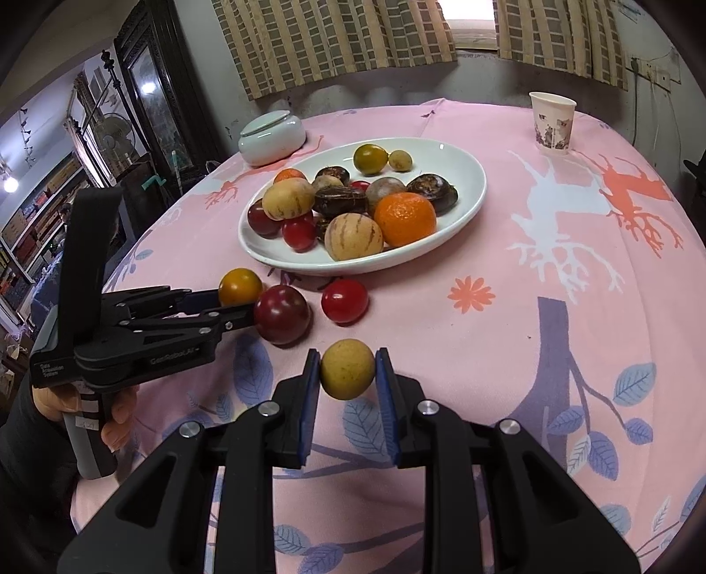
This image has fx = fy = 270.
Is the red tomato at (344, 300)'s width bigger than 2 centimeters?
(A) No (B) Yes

B

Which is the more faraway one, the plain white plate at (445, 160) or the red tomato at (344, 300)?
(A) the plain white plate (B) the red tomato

A

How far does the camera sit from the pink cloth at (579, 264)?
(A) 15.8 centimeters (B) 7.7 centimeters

A

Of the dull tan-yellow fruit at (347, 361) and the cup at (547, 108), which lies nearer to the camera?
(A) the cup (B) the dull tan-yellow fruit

B

